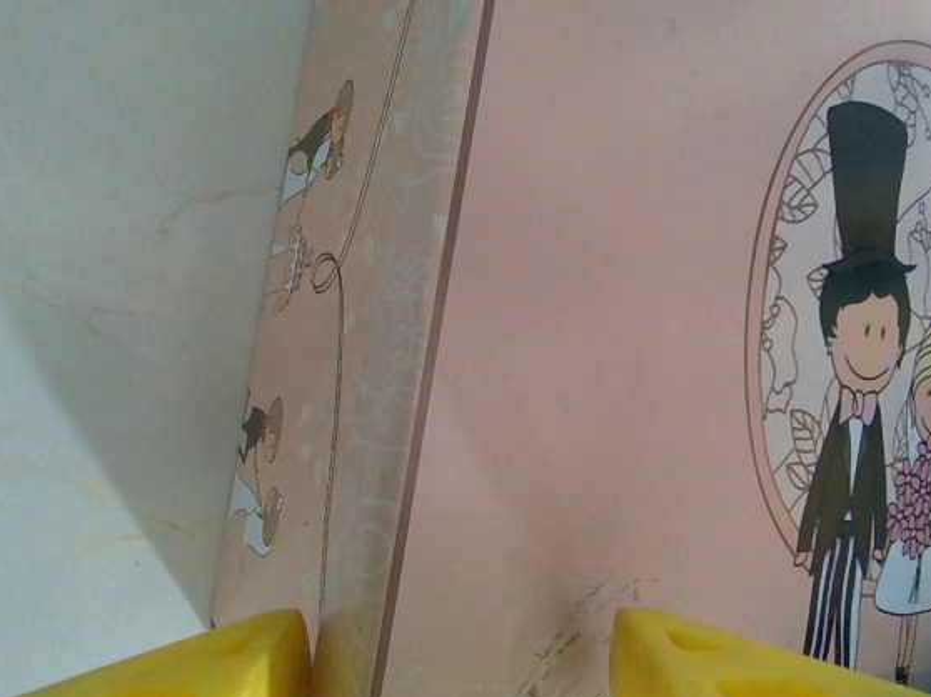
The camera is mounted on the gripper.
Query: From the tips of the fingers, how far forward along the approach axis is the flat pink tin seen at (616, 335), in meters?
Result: 0.017 meters
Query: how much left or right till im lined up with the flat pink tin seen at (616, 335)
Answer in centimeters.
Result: 2.1 centimeters to the right
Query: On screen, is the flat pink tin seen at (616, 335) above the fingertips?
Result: yes
